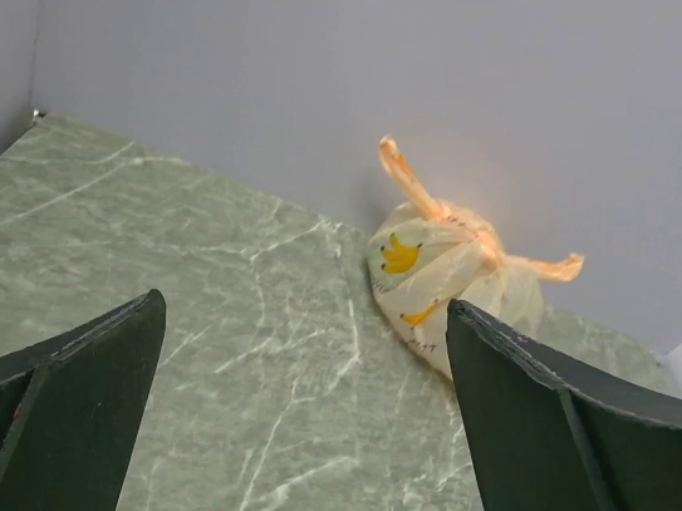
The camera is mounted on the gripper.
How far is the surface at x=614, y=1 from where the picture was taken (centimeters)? Approximately 59 cm.
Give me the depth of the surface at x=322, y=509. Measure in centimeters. Estimated at 44 cm.
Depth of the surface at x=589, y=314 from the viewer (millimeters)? 923 mm.
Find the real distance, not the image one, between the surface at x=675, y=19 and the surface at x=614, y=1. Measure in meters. The distance is about 0.08 m.
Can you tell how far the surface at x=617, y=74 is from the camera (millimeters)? Close to 642 mm.
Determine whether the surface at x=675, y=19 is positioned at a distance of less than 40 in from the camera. yes
